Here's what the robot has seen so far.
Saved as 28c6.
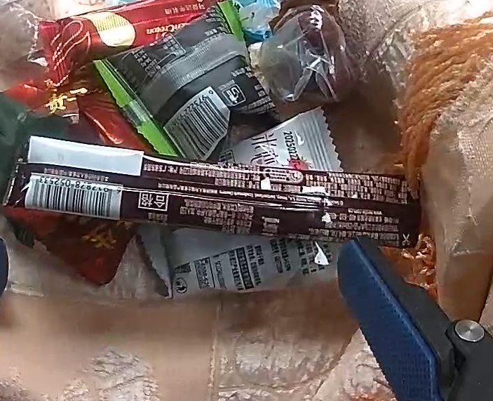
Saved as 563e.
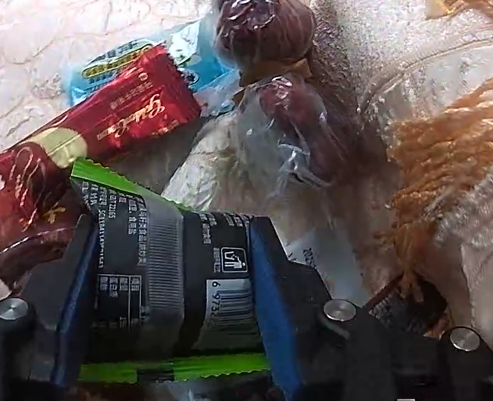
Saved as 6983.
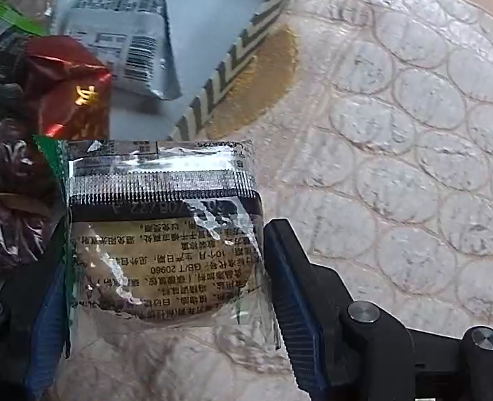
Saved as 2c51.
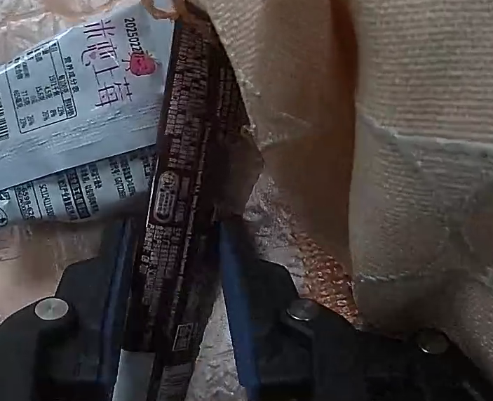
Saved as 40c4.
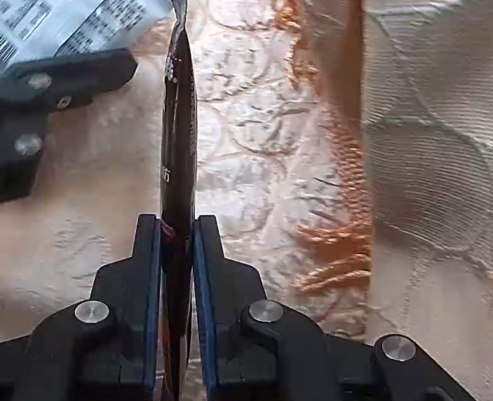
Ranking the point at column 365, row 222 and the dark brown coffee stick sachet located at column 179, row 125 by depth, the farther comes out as the point at column 365, row 222.
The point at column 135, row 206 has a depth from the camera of 7 inches.
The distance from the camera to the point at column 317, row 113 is 6 inches.
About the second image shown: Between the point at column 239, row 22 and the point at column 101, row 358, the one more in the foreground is the point at column 101, row 358.
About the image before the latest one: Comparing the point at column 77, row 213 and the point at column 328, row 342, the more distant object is the point at column 77, row 213.
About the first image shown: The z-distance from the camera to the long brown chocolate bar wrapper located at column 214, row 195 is 5 inches.
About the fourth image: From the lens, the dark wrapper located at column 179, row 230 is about 4 inches away.
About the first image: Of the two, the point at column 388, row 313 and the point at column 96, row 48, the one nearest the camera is the point at column 388, row 313.
